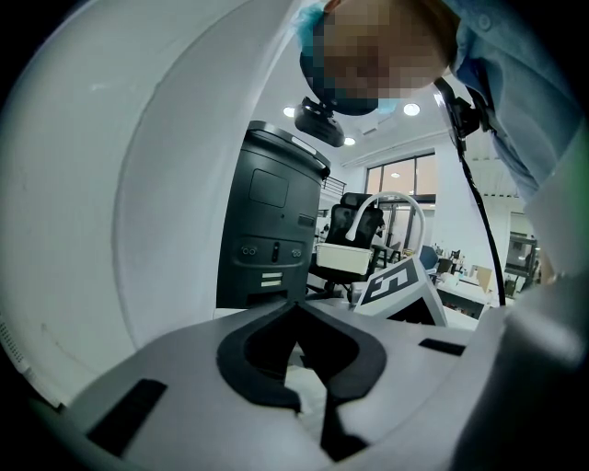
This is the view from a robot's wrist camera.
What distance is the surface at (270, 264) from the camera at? 550 mm
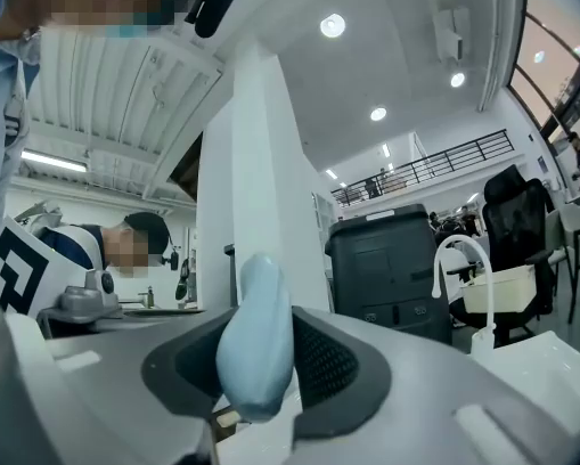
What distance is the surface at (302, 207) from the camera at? 579 mm
